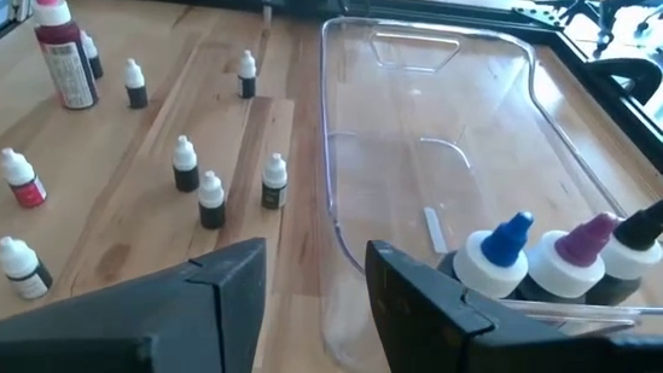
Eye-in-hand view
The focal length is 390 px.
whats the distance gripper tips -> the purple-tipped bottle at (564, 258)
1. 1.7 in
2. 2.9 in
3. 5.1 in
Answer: 3
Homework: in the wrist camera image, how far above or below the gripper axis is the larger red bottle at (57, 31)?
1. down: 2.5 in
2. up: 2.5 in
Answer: 2
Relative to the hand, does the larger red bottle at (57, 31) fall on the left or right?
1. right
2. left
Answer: 2
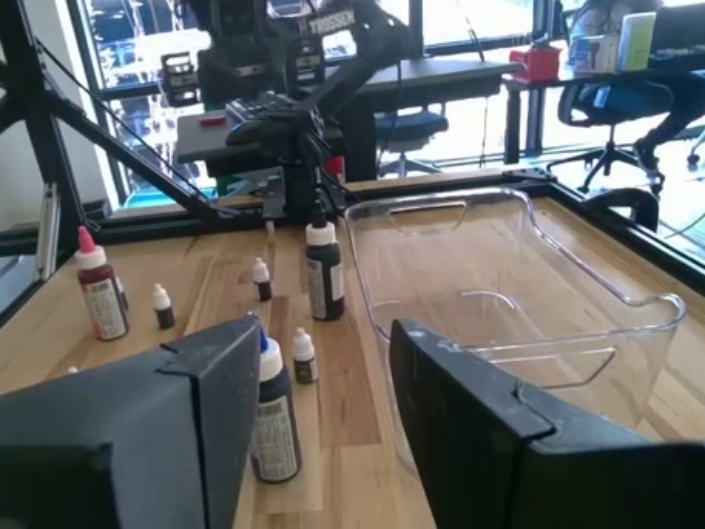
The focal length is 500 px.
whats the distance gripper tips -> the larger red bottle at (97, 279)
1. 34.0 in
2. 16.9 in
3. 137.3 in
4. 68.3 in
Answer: 2
